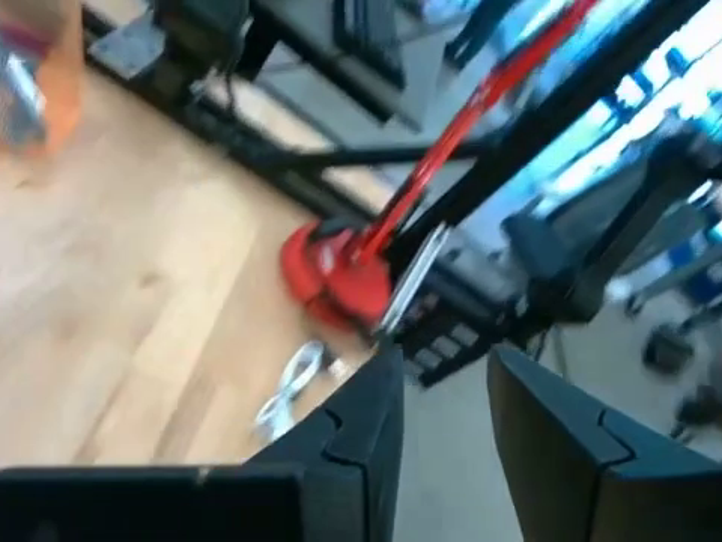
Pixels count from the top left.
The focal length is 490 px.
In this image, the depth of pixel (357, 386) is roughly 8.3 centimeters.
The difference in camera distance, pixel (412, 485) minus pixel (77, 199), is 108.6 centimeters.
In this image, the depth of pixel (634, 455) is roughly 5.7 centimeters.
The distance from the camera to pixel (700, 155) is 61.0 centimeters.
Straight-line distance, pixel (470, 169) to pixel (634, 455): 56.6 centimeters.
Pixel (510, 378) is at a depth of 8.6 centimeters.
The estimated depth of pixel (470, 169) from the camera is 59.4 centimeters.
